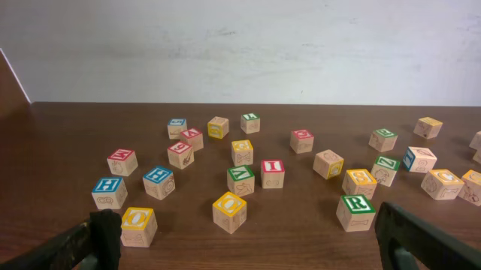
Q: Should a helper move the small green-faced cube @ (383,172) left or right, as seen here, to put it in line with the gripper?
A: left
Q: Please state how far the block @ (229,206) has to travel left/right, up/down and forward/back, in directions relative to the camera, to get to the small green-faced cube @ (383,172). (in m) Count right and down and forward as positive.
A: (+0.224, -0.030, +0.069)
